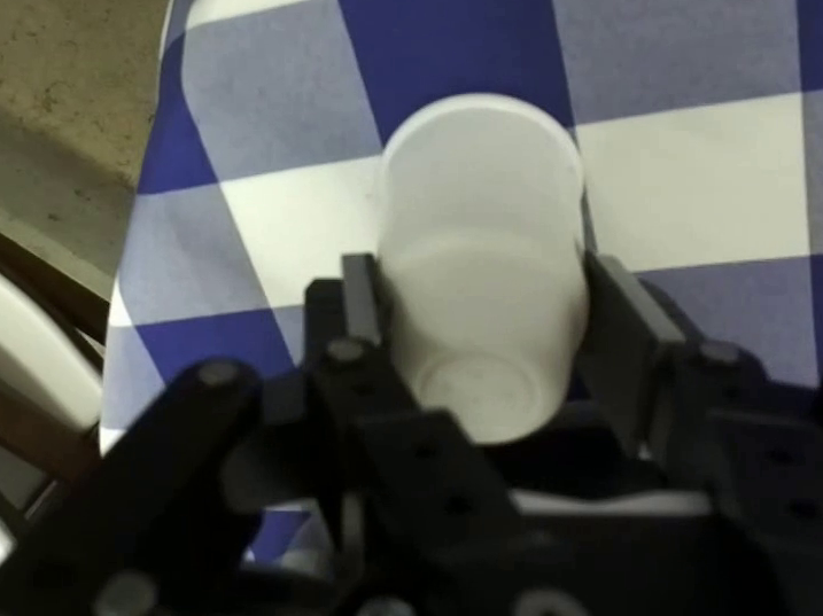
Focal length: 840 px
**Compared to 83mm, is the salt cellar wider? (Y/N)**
N

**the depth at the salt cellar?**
154mm

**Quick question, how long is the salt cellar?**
76mm

